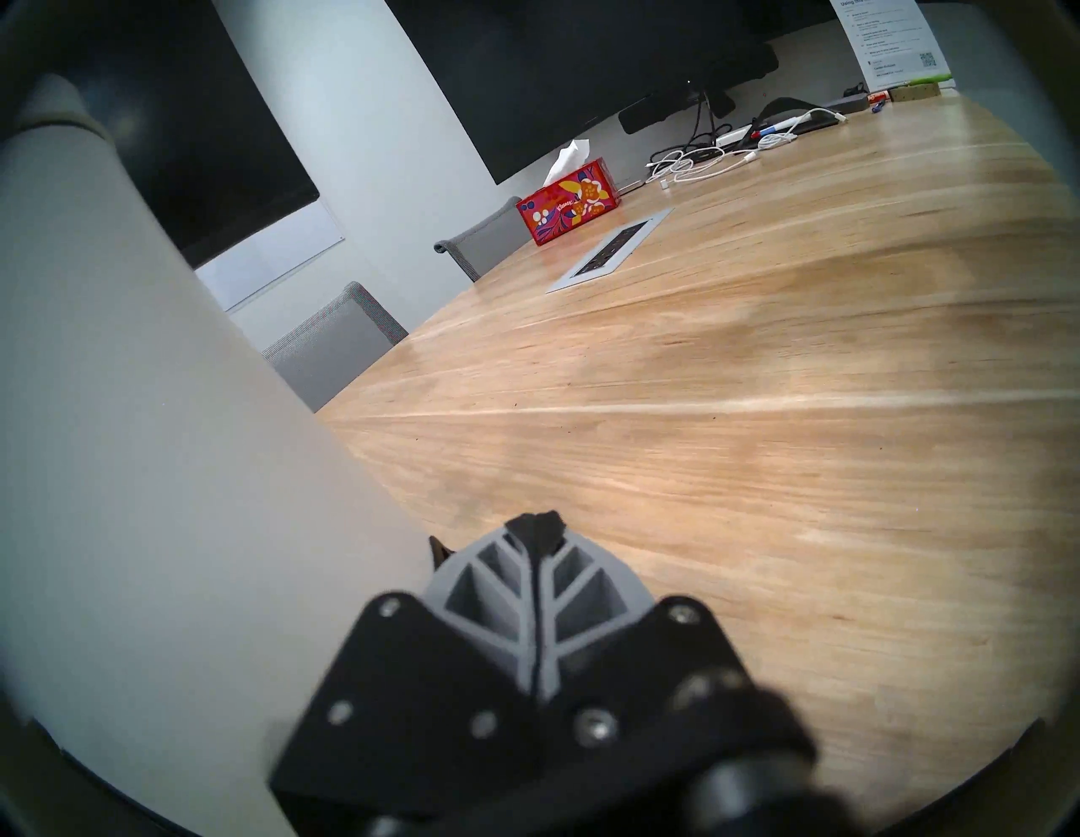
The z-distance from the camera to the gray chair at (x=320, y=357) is 95 cm.
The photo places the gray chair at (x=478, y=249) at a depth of 123 cm.
